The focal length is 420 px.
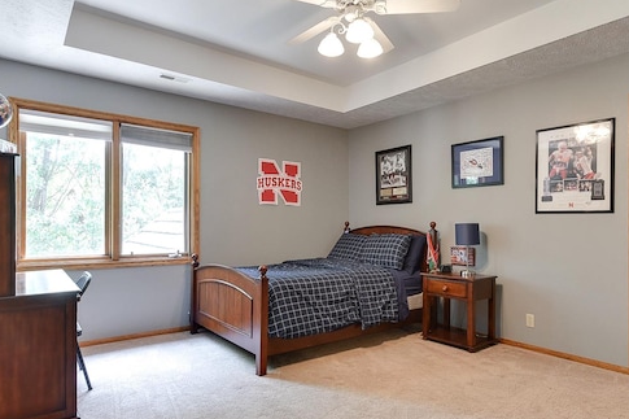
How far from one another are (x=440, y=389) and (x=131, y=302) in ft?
9.14

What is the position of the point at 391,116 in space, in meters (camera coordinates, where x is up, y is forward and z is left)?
(1.08, 4.83, -0.89)

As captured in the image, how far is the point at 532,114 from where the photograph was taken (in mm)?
3569

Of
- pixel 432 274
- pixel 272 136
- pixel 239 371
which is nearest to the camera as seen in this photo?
pixel 239 371

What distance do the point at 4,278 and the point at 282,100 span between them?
9.24ft

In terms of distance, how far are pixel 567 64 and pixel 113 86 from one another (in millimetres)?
3856

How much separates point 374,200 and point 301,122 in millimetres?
1298

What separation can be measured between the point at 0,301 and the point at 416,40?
10.8ft

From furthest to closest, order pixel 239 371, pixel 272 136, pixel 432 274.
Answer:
1. pixel 272 136
2. pixel 432 274
3. pixel 239 371

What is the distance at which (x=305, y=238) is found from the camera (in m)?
5.13

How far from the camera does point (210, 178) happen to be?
4399mm

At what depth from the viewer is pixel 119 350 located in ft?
11.7

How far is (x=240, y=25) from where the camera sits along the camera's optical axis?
10.6 feet

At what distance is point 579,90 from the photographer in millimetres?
3262

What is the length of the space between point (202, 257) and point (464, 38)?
317cm

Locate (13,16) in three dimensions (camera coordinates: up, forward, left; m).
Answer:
(1.19, 2.64, 1.84)

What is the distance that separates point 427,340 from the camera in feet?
12.6

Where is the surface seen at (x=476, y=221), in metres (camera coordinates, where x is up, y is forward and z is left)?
(-0.11, 4.01, -1.56)

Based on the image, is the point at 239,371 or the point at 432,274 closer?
the point at 239,371

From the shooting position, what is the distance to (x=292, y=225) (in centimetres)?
501

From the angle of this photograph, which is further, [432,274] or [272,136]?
[272,136]

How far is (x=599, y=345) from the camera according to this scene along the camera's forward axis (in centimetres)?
311

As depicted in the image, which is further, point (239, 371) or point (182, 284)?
point (182, 284)
